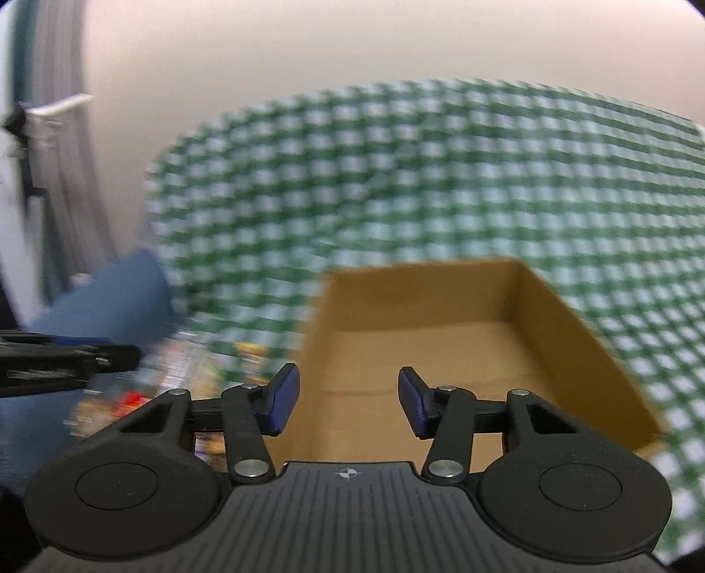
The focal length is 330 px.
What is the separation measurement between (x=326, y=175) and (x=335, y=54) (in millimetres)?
358

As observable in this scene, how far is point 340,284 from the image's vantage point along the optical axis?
17.36 inches

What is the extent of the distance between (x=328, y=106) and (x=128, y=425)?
69.4cm

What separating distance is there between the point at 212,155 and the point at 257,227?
205 millimetres

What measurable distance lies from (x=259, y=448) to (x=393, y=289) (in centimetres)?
37.9

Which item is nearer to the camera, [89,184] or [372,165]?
[372,165]

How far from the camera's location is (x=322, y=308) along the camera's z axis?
382 mm

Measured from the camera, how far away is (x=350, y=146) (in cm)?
63.8

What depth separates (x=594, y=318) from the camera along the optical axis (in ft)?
1.24

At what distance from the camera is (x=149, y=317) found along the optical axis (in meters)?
0.51

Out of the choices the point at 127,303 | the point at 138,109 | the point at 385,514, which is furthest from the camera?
the point at 138,109

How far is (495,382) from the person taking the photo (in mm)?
328

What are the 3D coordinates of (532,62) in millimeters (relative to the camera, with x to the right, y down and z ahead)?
(415, -529, 521)

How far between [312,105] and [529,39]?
553mm

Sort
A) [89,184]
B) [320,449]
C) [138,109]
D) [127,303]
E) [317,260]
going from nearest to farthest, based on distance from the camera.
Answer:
[320,449], [127,303], [317,260], [138,109], [89,184]

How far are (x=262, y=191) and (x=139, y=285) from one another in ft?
1.09

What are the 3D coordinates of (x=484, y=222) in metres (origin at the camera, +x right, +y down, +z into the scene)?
(0.247, -0.133, 0.557)

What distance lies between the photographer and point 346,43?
65.6cm

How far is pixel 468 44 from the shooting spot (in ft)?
1.77

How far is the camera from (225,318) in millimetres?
620

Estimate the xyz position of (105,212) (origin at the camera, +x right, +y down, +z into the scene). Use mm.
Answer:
(-870, -295, 910)

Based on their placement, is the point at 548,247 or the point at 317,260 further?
the point at 317,260

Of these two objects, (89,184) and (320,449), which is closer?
(320,449)
